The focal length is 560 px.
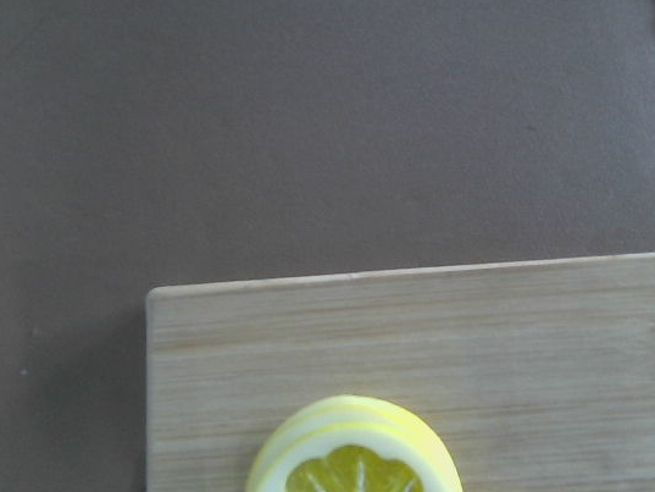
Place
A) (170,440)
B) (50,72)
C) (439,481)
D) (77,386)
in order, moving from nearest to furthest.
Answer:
1. (439,481)
2. (170,440)
3. (77,386)
4. (50,72)

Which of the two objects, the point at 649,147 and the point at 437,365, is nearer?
the point at 437,365

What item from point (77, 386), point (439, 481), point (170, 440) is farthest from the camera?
point (77, 386)

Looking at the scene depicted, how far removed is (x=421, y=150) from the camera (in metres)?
0.197

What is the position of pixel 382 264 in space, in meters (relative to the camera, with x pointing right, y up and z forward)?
(0.019, -0.006, 0.191)

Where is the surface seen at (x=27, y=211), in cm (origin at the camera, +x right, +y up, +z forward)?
(-10.6, 1.2, 20.1)

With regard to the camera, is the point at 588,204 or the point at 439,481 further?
the point at 588,204

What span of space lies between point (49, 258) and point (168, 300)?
54 millimetres

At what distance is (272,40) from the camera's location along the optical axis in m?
0.207

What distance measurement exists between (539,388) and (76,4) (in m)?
0.211

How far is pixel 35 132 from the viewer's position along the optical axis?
20.6 centimetres

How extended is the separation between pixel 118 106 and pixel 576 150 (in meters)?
0.162

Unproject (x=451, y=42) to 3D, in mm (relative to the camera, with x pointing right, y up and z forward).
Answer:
(45, 73, 203)

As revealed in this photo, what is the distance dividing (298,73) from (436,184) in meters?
0.064

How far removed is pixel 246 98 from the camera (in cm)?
20.4

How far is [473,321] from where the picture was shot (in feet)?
0.554

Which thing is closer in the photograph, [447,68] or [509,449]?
[509,449]

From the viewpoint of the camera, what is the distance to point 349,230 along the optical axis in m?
0.193

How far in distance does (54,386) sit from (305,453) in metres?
0.096

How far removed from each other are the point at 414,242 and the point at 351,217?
0.075ft

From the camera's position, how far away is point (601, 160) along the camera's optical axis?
0.193 metres

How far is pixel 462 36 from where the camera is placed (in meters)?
0.203

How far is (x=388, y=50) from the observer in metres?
0.204
